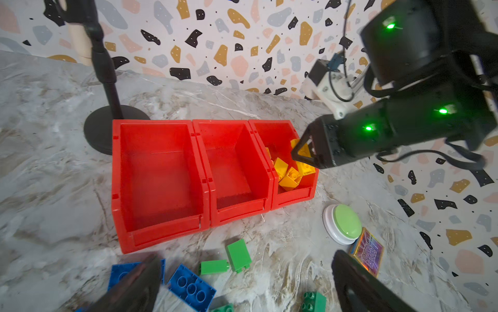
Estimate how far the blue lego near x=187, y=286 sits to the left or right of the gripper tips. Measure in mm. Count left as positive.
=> 79
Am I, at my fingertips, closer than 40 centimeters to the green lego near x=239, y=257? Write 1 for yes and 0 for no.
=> 1
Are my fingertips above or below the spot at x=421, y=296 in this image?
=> above
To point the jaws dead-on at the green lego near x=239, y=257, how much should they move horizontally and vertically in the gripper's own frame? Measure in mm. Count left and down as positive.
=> 8, 171
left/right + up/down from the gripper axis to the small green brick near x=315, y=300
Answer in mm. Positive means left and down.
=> -115, 221
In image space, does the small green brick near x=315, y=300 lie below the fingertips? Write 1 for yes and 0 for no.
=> 1
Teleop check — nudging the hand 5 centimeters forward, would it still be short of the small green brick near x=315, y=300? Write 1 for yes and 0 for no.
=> 1
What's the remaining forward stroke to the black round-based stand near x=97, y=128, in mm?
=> 258
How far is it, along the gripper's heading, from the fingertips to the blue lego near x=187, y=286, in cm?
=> 8.6
